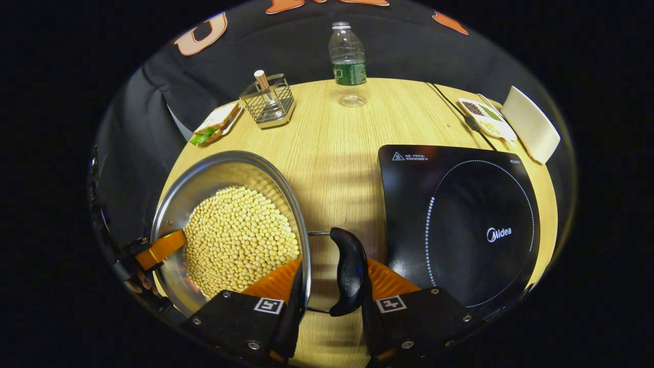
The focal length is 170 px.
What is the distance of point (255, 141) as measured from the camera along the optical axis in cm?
30.8

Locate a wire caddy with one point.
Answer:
(268,99)

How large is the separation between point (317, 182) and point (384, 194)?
9.9 cm

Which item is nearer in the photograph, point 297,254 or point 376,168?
point 297,254

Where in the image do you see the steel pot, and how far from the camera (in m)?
(204,184), 0.198 m

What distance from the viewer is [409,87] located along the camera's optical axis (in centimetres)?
32.7

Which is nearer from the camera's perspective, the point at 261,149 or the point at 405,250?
the point at 405,250

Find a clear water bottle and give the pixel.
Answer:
(347, 63)

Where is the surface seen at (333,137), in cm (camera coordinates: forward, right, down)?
(26.7, 1.6, -12.0)

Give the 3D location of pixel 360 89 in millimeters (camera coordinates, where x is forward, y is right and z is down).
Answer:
(274, 76, -260)

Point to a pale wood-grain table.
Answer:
(336,148)

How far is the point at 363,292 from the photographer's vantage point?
9.3 cm

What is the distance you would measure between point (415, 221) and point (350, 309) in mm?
112

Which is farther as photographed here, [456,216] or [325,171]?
[325,171]

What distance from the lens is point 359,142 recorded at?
251 millimetres

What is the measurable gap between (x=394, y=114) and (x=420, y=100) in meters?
0.121

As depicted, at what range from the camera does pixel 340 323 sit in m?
0.142

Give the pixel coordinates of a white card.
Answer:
(532, 130)

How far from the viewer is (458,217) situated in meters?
0.139

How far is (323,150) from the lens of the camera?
0.257 m

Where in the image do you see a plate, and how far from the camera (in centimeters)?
(236, 118), 35.9 centimeters

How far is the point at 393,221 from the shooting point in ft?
0.508

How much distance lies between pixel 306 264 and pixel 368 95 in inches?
16.42
